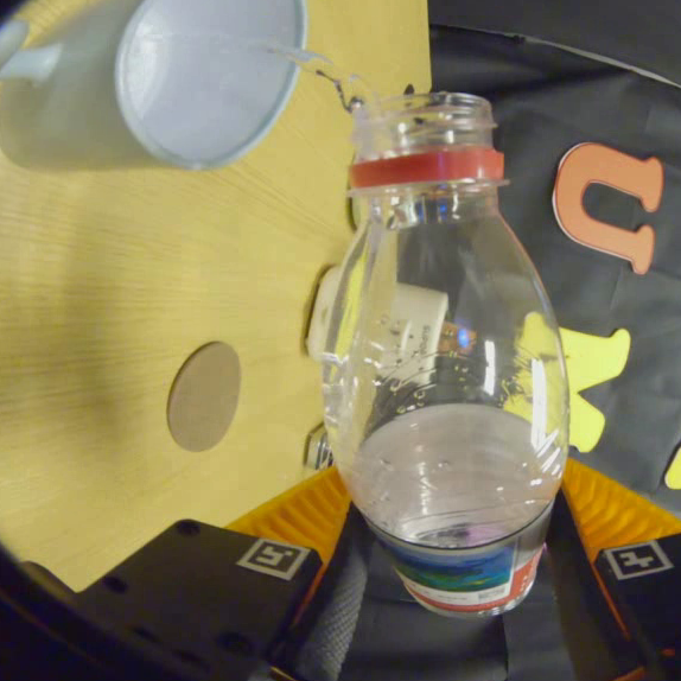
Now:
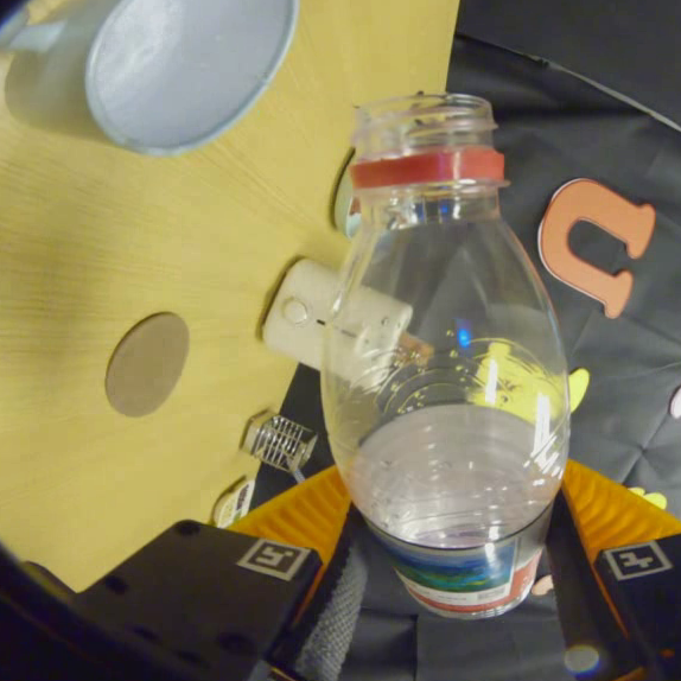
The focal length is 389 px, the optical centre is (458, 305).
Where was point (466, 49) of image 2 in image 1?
[443, 37]
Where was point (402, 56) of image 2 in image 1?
[383, 51]
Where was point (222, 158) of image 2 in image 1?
[237, 177]
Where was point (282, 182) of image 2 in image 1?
[299, 192]
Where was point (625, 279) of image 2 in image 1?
[646, 233]
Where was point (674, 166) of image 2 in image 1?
[669, 117]
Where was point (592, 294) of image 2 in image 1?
[617, 253]
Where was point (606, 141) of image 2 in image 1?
[599, 103]
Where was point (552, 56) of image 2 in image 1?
[526, 30]
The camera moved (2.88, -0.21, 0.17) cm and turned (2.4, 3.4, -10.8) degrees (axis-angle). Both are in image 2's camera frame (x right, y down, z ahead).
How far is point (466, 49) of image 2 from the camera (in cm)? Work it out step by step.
Match in image 1: (443, 37)
Lens distortion: too large to triangulate
Estimated depth ≈ 80.0 cm
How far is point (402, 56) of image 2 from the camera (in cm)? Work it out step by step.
Match in image 1: (383, 51)
Lens distortion: too large to triangulate
Estimated depth ≈ 51.0 cm
